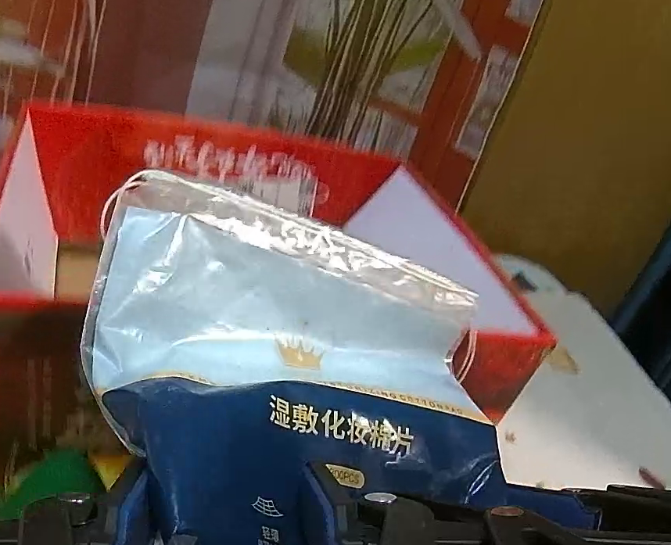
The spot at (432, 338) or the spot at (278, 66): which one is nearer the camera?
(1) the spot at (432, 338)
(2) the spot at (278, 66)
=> 1
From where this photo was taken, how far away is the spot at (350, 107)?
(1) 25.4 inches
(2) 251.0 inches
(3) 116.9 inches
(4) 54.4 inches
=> 1
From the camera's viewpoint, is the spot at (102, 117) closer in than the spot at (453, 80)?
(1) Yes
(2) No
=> 1
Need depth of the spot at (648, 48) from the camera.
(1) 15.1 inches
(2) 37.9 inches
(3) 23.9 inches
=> 3
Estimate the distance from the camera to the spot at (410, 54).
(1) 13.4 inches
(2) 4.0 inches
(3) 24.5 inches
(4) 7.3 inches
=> 3
